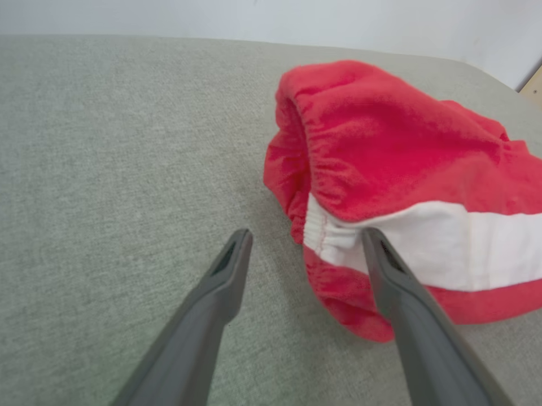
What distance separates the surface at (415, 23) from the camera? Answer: 66.5cm.
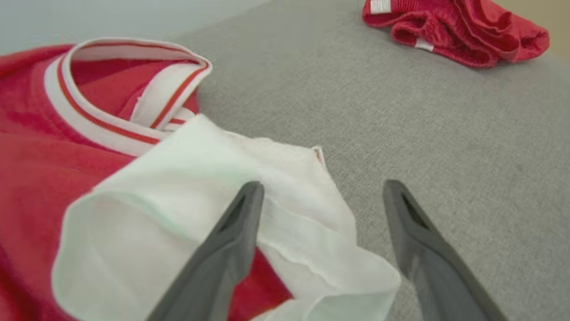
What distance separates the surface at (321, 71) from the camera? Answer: 26.6cm.
